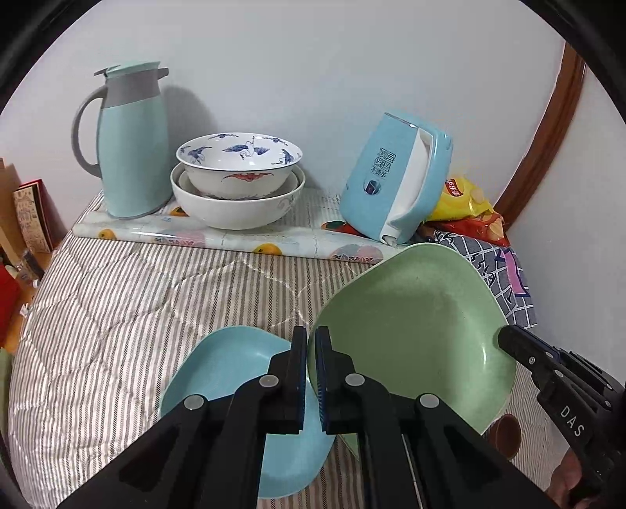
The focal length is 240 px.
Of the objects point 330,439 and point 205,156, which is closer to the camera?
point 330,439

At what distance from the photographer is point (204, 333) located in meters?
0.232

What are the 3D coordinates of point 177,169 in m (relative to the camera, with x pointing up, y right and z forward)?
(0.150, -0.191, 0.288)

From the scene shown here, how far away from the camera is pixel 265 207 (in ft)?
0.895

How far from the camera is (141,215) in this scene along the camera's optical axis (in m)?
0.301

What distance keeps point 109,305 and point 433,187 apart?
417 mm

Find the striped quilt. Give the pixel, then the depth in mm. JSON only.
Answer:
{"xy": [117, 297], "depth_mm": 223}

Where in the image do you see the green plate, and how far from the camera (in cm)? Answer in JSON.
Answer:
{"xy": [411, 325], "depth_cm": 15.6}

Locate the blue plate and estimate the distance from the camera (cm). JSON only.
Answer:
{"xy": [227, 376], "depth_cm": 20.2}

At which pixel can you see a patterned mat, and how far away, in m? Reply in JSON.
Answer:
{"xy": [243, 234], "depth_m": 0.309}

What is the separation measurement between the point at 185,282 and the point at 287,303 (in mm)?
127

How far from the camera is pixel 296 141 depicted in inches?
15.30

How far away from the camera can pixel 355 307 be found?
5.79 inches

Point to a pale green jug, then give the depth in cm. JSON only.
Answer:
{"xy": [129, 144], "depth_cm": 22.3}

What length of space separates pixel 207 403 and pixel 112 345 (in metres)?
0.224

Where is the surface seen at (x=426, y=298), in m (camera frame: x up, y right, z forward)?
(-0.019, 0.087, 0.162)

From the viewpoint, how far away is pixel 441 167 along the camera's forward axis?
239 millimetres

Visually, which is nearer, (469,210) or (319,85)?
(319,85)

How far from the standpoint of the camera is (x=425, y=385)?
0.462 feet

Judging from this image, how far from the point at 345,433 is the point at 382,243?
31.6 centimetres

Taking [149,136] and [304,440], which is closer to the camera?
[304,440]

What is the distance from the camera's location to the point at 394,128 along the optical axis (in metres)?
0.280
